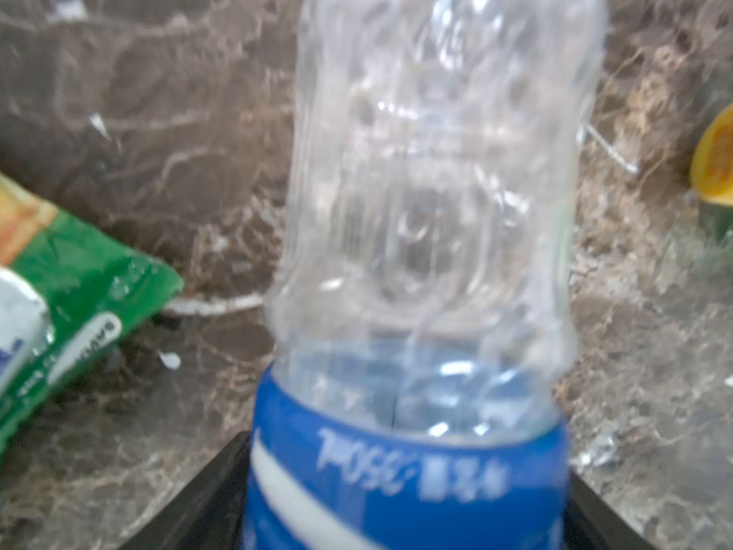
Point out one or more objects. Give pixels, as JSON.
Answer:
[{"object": "clear plastic bottle", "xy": [423, 191]}]

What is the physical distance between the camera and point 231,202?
10.2cm

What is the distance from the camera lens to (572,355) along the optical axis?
0.338 ft

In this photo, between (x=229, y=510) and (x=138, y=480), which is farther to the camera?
(x=138, y=480)

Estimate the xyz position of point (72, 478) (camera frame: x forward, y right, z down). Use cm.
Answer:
(10.2, -9.2, 6.0)

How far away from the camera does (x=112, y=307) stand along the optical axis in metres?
0.088

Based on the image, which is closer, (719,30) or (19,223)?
(19,223)

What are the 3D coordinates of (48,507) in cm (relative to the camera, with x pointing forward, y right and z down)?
(10.2, -9.9, 6.8)

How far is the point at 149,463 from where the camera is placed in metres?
0.102

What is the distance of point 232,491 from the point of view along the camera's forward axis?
0.076m

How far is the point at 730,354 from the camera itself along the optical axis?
103 mm

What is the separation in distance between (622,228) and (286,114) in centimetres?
12.1

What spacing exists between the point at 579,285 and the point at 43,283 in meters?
0.156

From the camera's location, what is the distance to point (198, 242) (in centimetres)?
10.2

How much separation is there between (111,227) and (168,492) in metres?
0.081

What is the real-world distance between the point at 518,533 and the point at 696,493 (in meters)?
0.108

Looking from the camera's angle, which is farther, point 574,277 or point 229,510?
point 574,277

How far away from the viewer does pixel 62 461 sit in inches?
4.02
